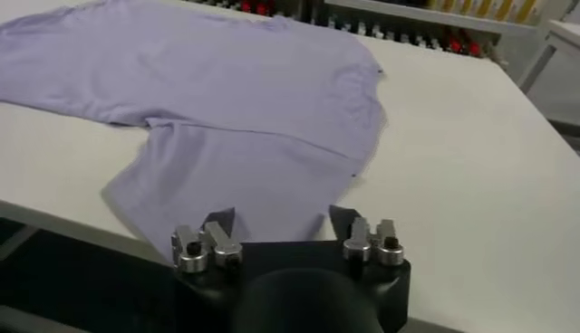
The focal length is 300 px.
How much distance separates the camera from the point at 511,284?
22.2 cm

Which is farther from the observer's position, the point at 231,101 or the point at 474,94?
the point at 474,94

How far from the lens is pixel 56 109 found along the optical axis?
0.32m

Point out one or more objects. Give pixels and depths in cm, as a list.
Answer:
- sleeve [236, 194]: 25.5 cm

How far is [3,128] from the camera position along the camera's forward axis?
11.14 inches

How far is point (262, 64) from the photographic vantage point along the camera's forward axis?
0.46m

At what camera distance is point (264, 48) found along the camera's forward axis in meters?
0.51

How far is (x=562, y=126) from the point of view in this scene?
6.863 ft

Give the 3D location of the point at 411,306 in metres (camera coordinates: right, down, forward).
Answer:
(0.079, 0.091, 0.199)

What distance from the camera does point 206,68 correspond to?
0.43 m

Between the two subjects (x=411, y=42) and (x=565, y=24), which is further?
(x=411, y=42)

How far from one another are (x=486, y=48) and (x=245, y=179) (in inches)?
63.58

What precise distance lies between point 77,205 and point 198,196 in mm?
89

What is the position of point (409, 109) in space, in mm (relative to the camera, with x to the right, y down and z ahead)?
(160, -84, 414)

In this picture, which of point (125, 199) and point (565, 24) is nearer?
point (125, 199)

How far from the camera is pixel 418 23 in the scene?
149.3cm

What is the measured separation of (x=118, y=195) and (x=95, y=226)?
3.1 cm

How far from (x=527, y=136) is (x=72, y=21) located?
2.372 feet
